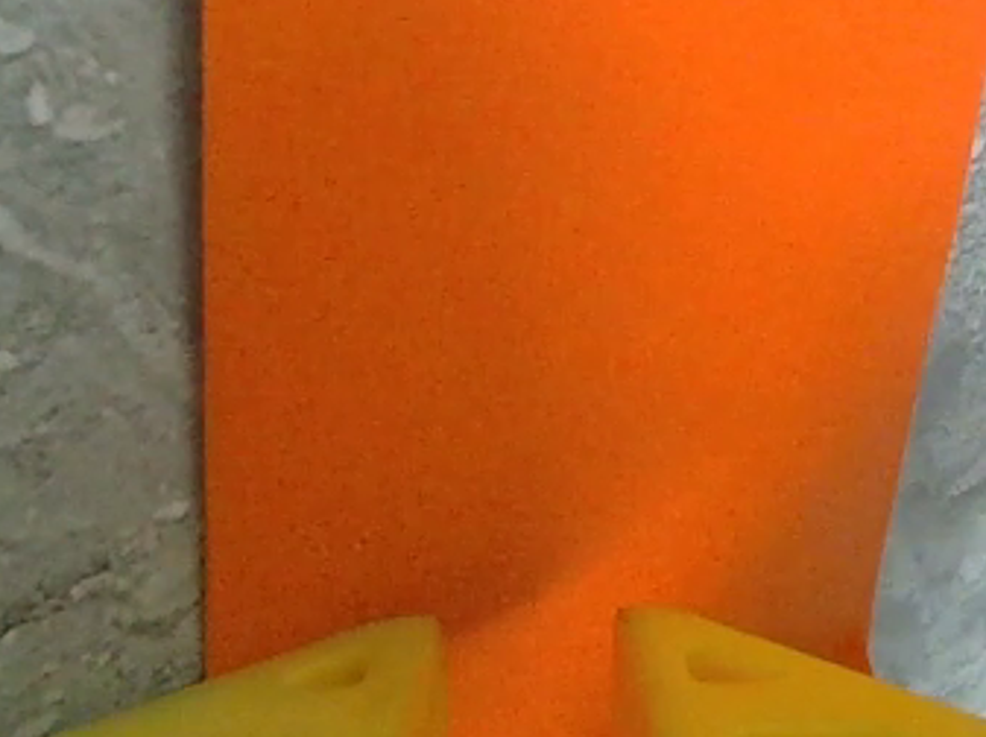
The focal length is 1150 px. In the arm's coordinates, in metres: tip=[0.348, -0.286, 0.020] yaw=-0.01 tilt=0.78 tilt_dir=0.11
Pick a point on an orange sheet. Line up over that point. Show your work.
Orange sheet: pixel (577, 270)
Going straight down, the gripper lands at: (479, 645)
Offset right in the image ≈ 0.010 m
Offset up in the image ≈ 0.032 m
Image right, in the arm's axes = (cos(yaw), sin(yaw)) = (cos(-0.01), sin(-0.01)) = (1.000, -0.010)
Image up, in the arm's axes = (-sin(yaw), cos(yaw)) = (0.010, 1.000)
Move = offset right · image right + offset up · image up = 0.010 · (1.000, -0.010) + 0.032 · (0.010, 1.000) = (0.010, 0.032) m
Goal = tip + move = (0.348, -0.286) + (0.010, 0.032) = (0.358, -0.254) m
Distance to move = √(0.010² + 0.032²) = 0.034 m
Lined up to begin with (within 0.02 m)? 0.034 ≥ 0.02, so no
